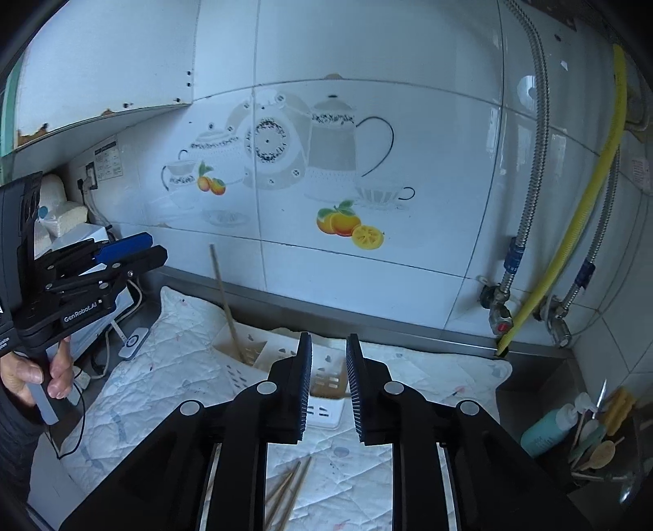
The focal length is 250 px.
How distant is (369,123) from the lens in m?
0.27

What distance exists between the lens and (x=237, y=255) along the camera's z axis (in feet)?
1.47

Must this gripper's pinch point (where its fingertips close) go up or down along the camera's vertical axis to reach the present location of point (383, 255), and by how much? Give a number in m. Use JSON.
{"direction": "up", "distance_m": 0.069}

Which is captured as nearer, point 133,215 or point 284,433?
point 284,433

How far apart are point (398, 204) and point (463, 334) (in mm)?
255

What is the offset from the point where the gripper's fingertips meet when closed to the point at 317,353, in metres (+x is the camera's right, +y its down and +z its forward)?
(-0.012, 0.068, 0.209)

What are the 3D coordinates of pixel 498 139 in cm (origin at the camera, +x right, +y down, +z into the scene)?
(21.3, -17.1, 22.0)

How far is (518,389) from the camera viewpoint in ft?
1.24

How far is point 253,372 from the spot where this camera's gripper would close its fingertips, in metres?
0.21

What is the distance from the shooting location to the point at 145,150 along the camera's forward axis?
1.224 feet

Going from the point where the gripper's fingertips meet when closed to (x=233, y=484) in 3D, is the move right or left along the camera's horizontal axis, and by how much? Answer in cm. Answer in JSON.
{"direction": "left", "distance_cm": 2.3}

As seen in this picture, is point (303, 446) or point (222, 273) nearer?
point (303, 446)

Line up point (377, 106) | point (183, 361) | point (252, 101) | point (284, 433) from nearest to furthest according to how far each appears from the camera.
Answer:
point (284, 433), point (377, 106), point (252, 101), point (183, 361)

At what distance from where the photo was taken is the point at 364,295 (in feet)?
1.34

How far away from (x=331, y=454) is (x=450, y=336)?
10.88 inches

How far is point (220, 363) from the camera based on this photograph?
13.08 inches

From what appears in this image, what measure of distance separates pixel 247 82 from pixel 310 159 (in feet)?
0.51

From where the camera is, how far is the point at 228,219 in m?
0.41

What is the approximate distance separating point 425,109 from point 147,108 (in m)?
0.37

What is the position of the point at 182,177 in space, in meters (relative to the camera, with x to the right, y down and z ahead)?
(-0.266, -0.187, 0.385)

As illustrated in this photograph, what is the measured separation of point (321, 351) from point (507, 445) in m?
0.30

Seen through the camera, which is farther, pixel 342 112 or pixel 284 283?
pixel 284 283

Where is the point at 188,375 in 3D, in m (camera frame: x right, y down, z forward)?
(-0.270, 0.192, 0.418)

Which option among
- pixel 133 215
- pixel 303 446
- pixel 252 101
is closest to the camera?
pixel 252 101

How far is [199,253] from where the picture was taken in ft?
1.56

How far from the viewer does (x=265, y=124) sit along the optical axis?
0.30 meters

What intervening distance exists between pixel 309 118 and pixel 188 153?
231mm
